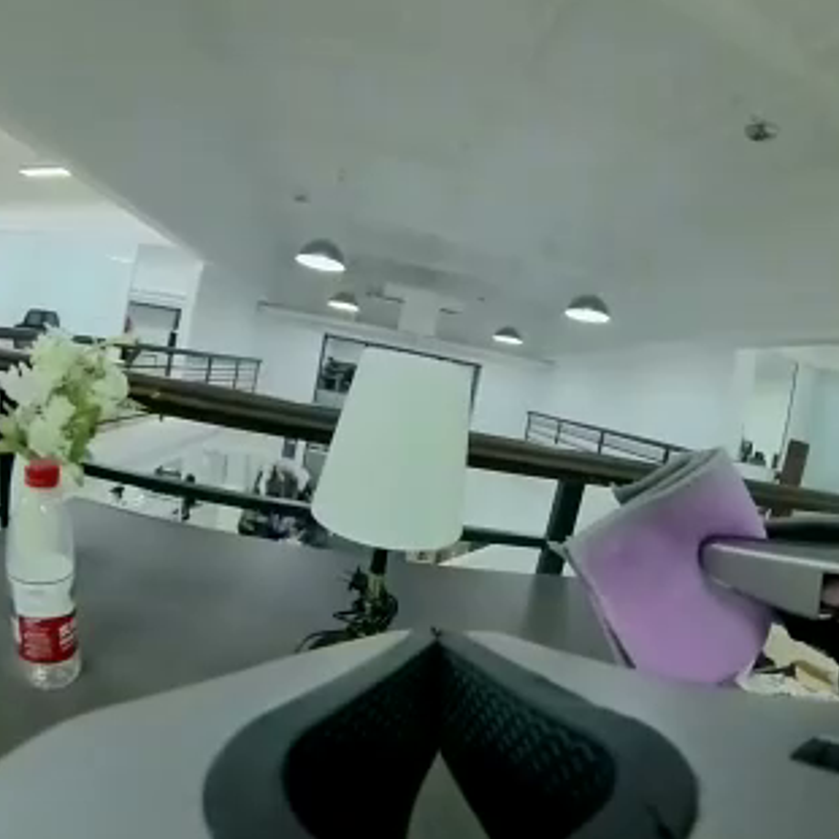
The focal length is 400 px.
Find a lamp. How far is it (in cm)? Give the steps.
Pixel: (396, 453)
Opposite edges: (315, 495), (461, 504)
Size in the image = sqrt((461 - 315)^2 + (504 - 495)^2) = 146 px
True size: about 13.8 cm
Distance = focal length * true size / size in the image = 400 * 13.8 / 146 = 37.8 cm
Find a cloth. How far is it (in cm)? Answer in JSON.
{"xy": [669, 569], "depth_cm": 22.2}
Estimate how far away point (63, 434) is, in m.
0.366
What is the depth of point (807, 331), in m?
3.338
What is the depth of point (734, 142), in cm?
236.5
